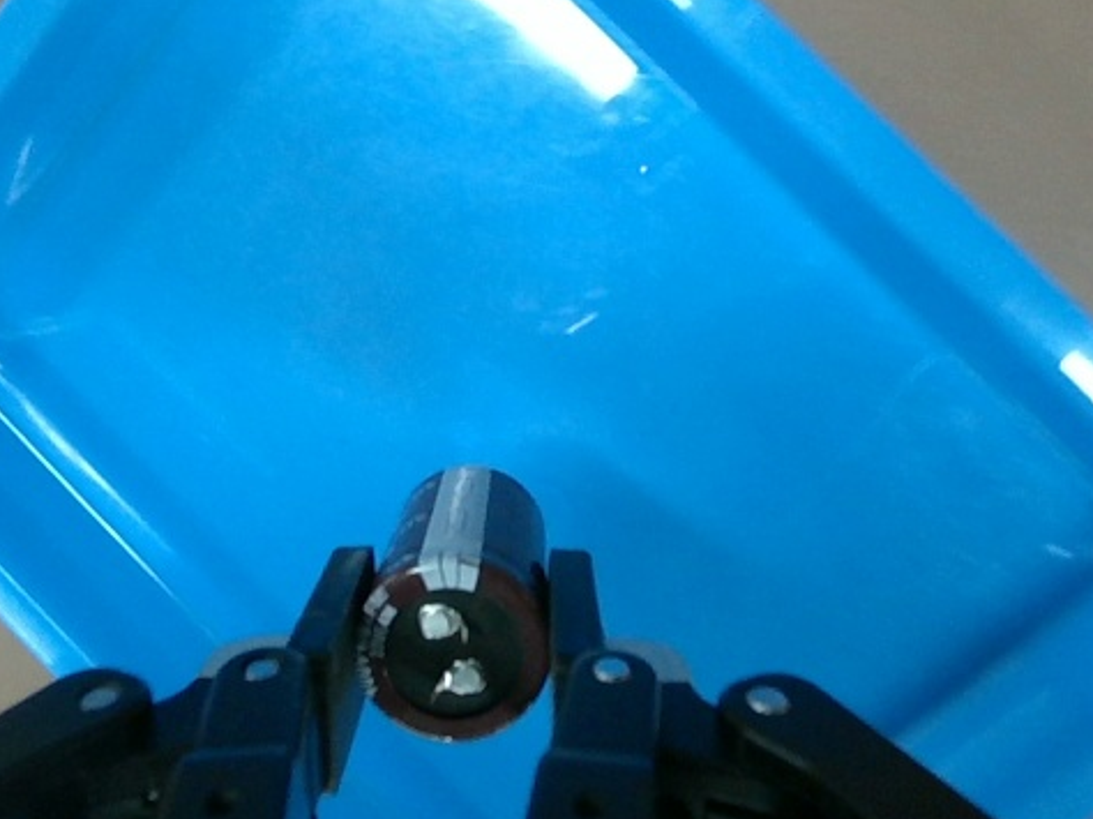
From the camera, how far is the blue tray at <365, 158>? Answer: 9.8in
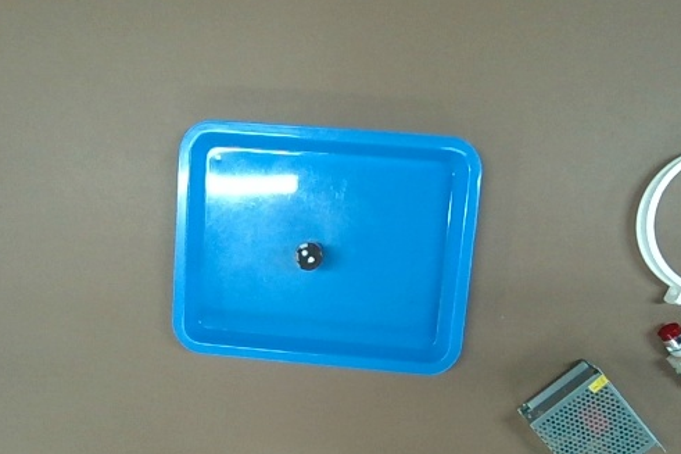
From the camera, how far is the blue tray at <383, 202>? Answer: 24.4in
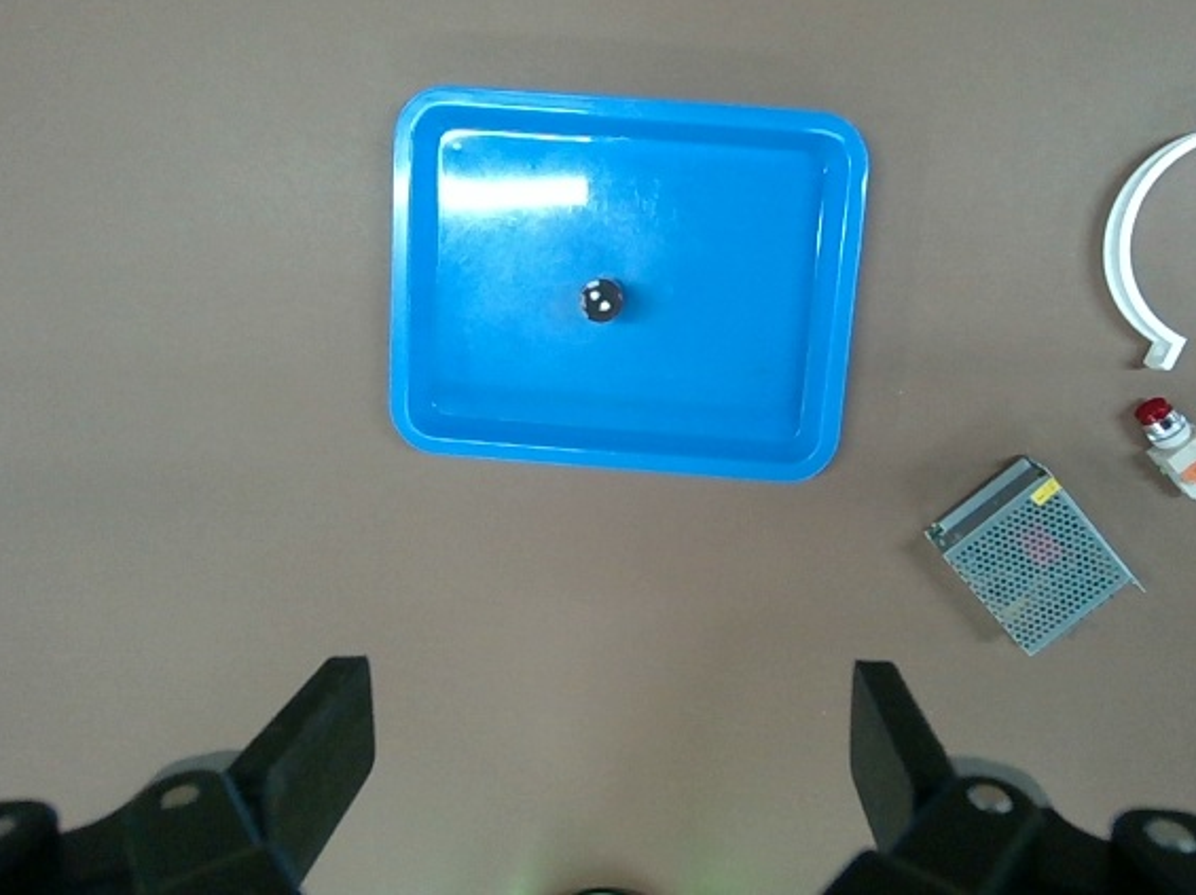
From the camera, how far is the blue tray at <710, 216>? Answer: 23.9in
